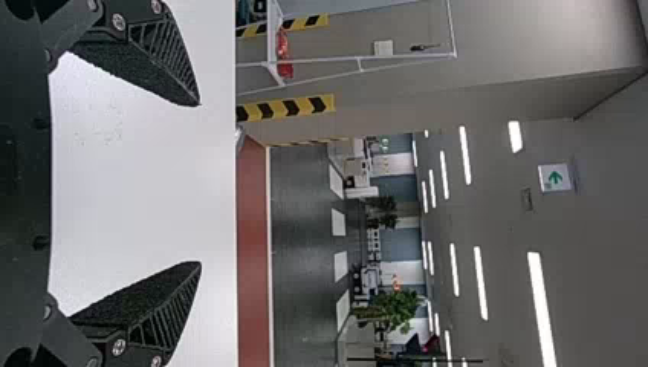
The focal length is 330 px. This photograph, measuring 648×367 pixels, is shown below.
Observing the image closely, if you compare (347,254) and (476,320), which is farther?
(347,254)

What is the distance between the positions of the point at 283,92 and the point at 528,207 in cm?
309.4

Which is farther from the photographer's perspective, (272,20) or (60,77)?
(272,20)

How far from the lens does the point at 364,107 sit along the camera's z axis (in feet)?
7.659

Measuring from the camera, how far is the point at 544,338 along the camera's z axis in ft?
11.491

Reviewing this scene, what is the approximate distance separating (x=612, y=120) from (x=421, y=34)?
57.80 inches

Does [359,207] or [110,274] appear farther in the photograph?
[359,207]

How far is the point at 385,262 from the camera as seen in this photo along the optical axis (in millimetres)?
10942

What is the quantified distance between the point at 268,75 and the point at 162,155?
1.997 m

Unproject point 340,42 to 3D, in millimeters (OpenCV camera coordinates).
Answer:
(78, -986, 2331)

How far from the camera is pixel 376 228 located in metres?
11.189

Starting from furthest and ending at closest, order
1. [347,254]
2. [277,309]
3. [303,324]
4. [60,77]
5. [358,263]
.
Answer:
[358,263]
[347,254]
[303,324]
[277,309]
[60,77]

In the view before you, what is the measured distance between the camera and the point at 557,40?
6.732 ft

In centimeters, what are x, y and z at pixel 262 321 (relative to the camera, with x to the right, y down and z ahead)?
(-58.2, 121.6, 287.7)

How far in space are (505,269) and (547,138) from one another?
7.549 ft

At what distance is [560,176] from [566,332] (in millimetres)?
1544

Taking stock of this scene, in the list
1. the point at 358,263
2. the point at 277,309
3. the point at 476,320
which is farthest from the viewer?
the point at 358,263

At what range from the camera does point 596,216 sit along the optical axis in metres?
2.543

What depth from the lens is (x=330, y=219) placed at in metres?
6.657

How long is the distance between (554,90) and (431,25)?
3.066 ft

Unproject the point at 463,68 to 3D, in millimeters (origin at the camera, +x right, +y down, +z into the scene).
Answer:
(868, -734, 2126)

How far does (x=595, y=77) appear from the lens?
80.23 inches

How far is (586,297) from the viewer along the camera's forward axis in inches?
108.72
